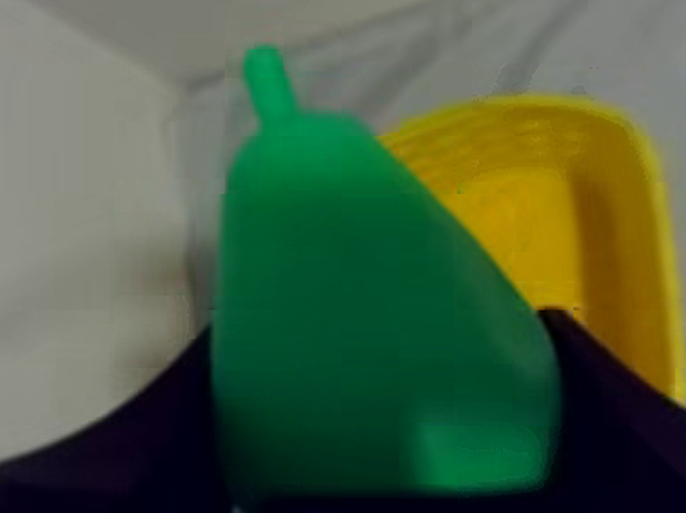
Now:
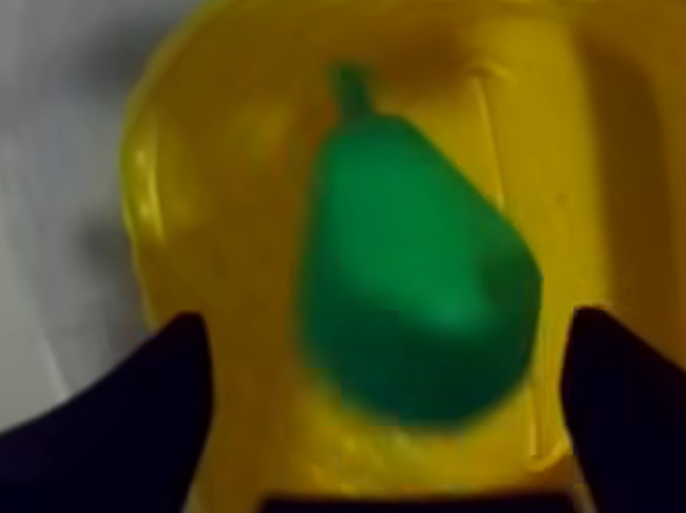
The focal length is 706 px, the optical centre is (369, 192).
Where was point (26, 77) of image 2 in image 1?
[221, 177]
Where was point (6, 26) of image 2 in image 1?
[209, 142]
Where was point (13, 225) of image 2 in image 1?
[194, 274]
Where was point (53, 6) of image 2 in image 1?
[247, 134]
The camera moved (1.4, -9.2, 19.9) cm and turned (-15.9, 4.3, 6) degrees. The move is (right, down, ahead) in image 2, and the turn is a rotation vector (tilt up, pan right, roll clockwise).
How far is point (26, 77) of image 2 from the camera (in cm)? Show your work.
Same point in image 1: (221, 177)
Lens distortion: too large to triangulate
Depth ≈ 35.5 cm
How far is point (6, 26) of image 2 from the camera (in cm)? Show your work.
Same point in image 1: (209, 142)
Lens distortion: too large to triangulate
Depth ≈ 35.6 cm
